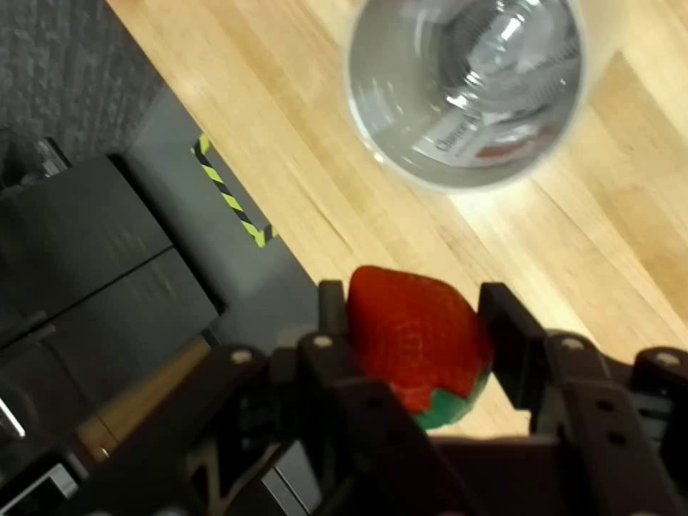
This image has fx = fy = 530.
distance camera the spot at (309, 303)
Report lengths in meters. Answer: 2.31 meters
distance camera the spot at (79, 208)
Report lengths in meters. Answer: 2.30 meters
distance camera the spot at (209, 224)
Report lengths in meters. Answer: 2.44 meters
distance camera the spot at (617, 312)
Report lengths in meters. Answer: 0.35 meters
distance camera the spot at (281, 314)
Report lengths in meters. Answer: 2.46 meters
